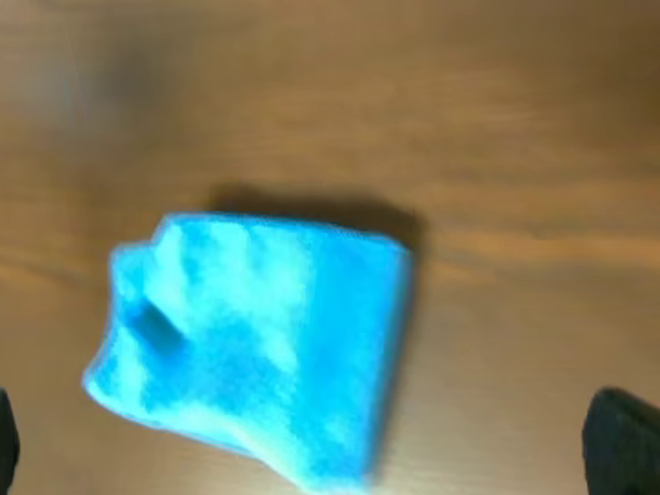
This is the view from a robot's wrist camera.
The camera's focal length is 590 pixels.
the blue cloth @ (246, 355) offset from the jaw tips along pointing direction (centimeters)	16
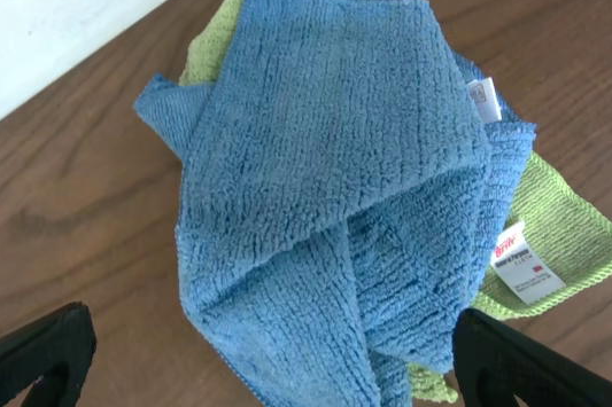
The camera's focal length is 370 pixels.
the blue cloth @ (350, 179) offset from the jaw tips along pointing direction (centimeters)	7
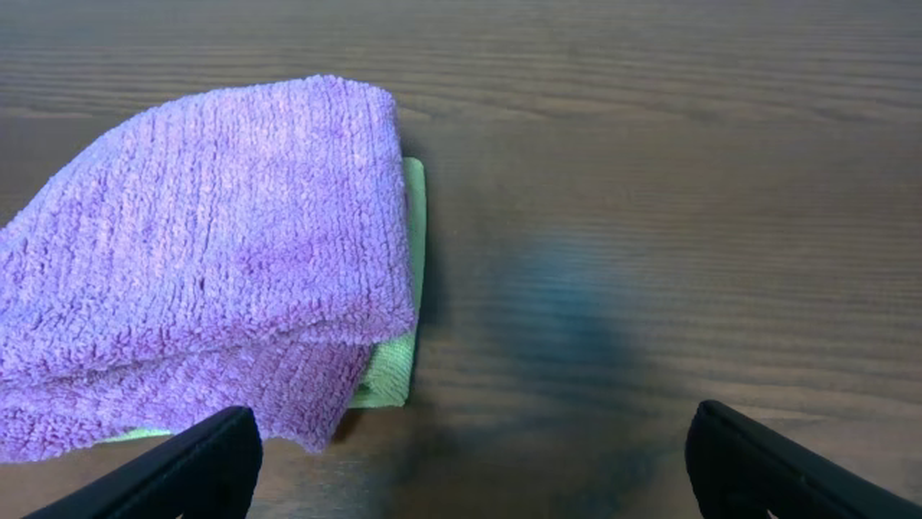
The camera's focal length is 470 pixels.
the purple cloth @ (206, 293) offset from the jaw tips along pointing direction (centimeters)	6
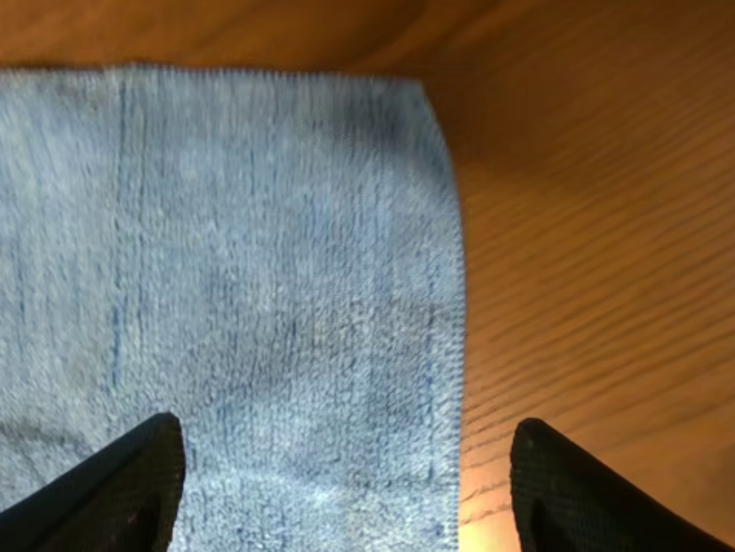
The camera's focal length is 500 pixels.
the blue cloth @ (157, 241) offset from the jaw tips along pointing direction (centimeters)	11
